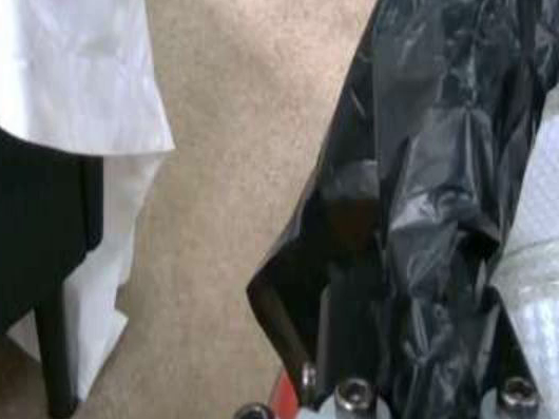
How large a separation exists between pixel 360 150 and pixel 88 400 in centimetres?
50.2

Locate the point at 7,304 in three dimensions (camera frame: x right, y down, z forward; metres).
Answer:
(-0.170, 0.046, 0.351)

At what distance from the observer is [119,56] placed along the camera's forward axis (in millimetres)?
319

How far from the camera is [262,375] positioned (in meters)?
0.60

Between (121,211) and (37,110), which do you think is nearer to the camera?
(37,110)

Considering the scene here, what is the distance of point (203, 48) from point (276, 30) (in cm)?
14.8

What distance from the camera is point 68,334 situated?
18.43 inches

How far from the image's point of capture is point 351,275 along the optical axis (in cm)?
11.2

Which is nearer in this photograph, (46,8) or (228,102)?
(46,8)

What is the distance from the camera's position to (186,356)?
1.944ft

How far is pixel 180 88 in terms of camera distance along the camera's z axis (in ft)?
2.66

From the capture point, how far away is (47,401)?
0.53 m

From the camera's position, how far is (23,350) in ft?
1.82

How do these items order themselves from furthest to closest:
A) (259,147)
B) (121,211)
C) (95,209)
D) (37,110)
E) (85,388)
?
1. (259,147)
2. (85,388)
3. (121,211)
4. (95,209)
5. (37,110)

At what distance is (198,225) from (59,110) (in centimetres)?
44.3

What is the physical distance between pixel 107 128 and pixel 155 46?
56.1 cm

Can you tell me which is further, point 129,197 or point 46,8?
point 129,197

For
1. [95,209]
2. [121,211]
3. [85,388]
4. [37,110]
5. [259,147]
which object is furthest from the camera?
[259,147]

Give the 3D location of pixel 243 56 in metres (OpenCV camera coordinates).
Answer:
(-0.055, -0.187, 0.887)

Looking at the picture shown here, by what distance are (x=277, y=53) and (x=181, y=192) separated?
0.30 meters

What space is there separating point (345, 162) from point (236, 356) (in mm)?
510

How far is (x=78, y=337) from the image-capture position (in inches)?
18.93

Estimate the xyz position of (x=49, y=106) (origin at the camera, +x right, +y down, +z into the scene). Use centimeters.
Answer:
(-9.6, -3.2, 23.9)
